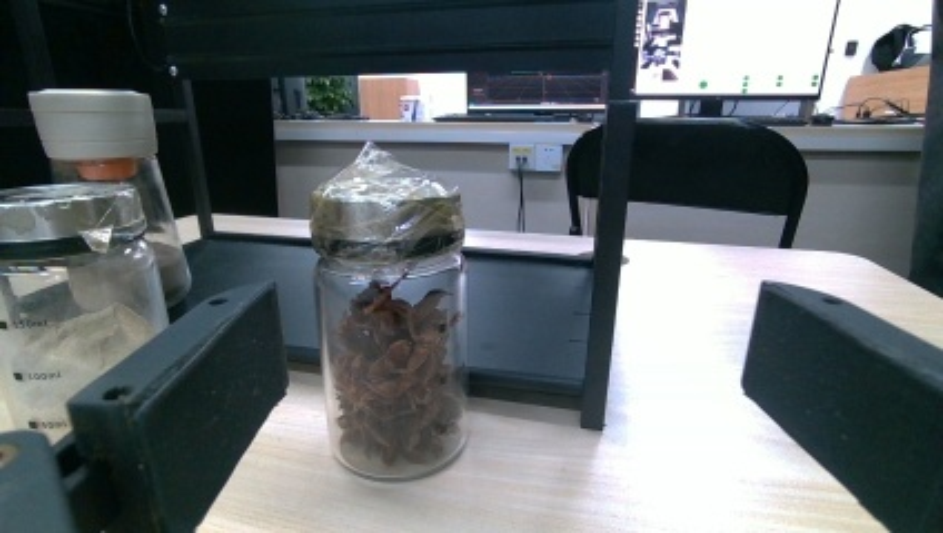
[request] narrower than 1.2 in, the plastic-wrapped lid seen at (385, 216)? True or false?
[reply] False
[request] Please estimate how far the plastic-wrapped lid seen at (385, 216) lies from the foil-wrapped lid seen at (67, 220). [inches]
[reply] Roughly 5.6 in
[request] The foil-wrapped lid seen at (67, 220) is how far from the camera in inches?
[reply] Roughly 8.1 in
